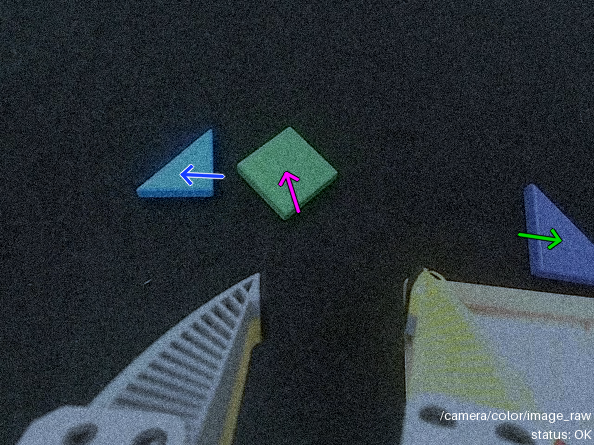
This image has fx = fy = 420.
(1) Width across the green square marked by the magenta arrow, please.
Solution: 3.5 cm.
